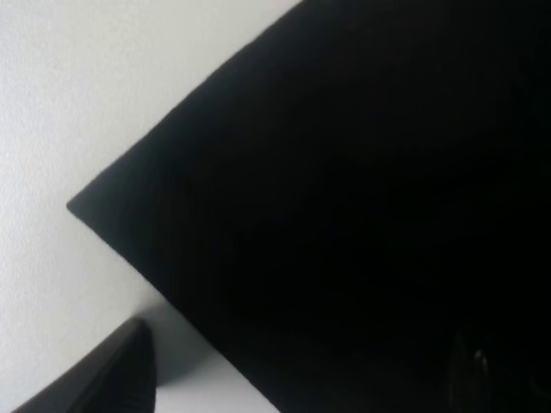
What is the true 3D distance from point (70, 155) to point (70, 188) (mm)? Reply in plain English. Roughly 8 mm in a straight line.
What is the depth value of point (36, 112) (mm)? Reply in plain English. Around 112 mm.
For this image, determine the depth of point (58, 75). [mm] Reply in plain English. It's 110 mm away.
Give me the depth of point (70, 155). [mm] Reply in plain English. Approximately 115 mm.
Please verify whether the lens is less than 200 mm from point (34, 22). Yes.
how far away is point (40, 229) from the camera in this shot
[mm] Reply in plain English. Approximately 120 mm.
Camera-to-point (70, 188) range (mm)? Reply in plain English. About 118 mm.
Find the depth of point (94, 101). [mm] Reply in plain English. 112 mm from the camera.
